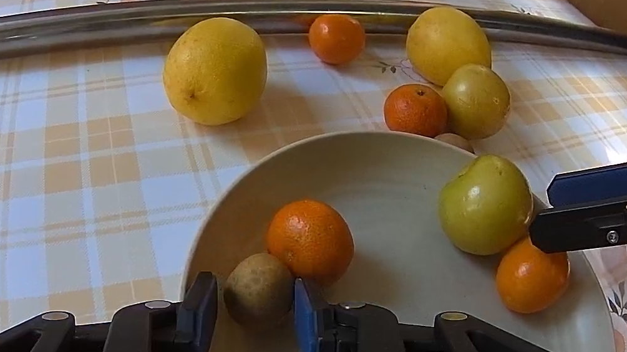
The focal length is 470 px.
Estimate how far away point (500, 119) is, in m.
0.252
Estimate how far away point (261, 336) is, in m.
0.170
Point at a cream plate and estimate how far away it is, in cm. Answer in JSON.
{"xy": [386, 176], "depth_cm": 22.9}
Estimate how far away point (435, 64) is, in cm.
28.8
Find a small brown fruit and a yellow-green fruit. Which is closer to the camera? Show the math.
Small brown fruit: pixel (257, 291), depth ≈ 15.1 cm
Yellow-green fruit: pixel (482, 203), depth ≈ 18.8 cm
Comparison: 15.1 < 18.8
Closer to the camera: small brown fruit
